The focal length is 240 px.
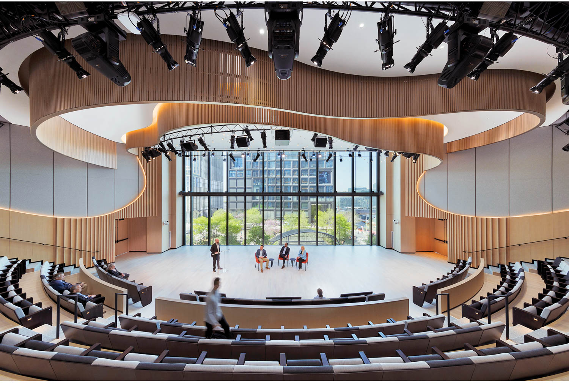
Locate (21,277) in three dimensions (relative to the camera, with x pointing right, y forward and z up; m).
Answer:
(-7.35, 6.73, -2.39)

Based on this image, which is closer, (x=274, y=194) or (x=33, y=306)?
(x=33, y=306)

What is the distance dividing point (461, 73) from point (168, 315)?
653cm

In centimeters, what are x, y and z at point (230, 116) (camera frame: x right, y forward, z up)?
(-128, 570, 176)

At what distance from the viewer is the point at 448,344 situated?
340cm

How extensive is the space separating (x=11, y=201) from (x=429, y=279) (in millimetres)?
14035

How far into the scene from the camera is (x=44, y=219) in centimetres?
827

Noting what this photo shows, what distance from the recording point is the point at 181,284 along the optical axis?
7.64 m

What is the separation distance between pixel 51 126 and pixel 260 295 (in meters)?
7.40

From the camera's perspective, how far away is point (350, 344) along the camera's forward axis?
3207mm

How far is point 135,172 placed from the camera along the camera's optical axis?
1132cm

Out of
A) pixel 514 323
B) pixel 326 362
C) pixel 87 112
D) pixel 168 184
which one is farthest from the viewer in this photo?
pixel 168 184

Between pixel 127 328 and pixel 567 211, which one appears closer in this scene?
pixel 127 328

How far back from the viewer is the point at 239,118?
5.68m

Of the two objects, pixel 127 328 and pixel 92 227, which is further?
pixel 92 227

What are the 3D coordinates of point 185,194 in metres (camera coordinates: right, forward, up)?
(-5.66, 13.82, -0.17)

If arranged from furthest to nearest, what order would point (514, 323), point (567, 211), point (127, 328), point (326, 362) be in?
point (567, 211) > point (514, 323) > point (127, 328) > point (326, 362)

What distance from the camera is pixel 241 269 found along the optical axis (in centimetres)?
938

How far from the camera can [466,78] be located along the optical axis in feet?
15.8

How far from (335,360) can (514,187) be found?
1075 cm

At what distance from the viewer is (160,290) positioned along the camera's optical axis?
7.16 m

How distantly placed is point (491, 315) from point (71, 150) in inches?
489

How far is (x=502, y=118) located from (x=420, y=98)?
4.29 m
